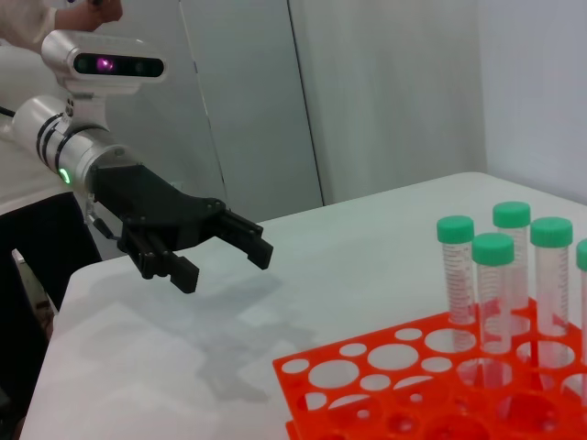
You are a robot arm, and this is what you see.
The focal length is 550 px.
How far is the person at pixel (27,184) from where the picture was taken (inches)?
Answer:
About 47.3 inches
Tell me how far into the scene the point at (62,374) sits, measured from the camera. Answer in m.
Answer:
About 0.469 meters
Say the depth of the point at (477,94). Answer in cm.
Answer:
About 91.6 centimeters
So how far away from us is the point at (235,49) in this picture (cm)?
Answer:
About 175.9 centimeters
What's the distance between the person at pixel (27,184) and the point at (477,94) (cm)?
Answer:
About 92.9 centimeters
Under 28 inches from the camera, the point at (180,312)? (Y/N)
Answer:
Y
